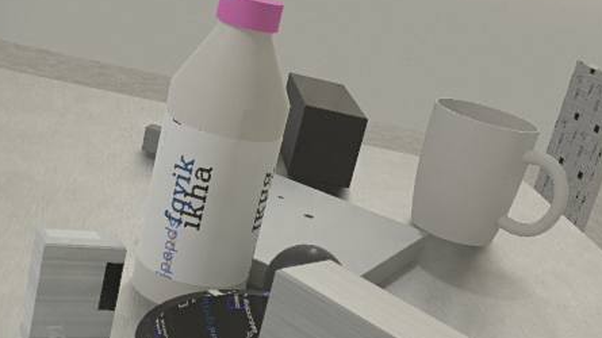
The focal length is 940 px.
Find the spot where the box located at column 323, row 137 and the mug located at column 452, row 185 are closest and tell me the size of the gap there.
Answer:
4.9 cm
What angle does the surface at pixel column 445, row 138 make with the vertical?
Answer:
1°
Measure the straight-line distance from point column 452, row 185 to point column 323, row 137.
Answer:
11.6 cm
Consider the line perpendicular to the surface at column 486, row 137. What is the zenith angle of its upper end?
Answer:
90°
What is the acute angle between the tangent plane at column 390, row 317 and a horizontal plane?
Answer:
0°
